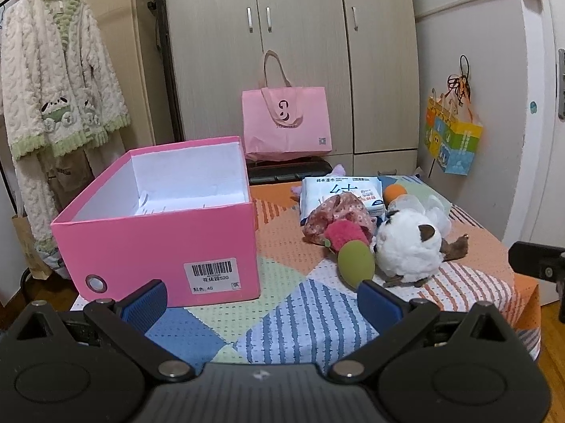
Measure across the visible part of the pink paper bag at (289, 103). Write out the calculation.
True size ≈ 30.9 cm
Opposite edges: (242, 109), (326, 99)
Size in pixels = sqrt((326 - 242)^2 + (109 - 99)^2) = 85 px
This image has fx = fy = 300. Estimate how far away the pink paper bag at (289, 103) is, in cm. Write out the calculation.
Depth = focal length * true size / size in pixels = 300 * 30.9 / 85 = 109.1 cm
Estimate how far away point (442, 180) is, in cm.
107.0
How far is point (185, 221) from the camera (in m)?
0.25
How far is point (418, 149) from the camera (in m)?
1.24
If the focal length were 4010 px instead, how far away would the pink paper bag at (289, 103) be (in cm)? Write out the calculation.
Depth = focal length * true size / size in pixels = 4010 * 30.9 / 85 = 1457.8 cm
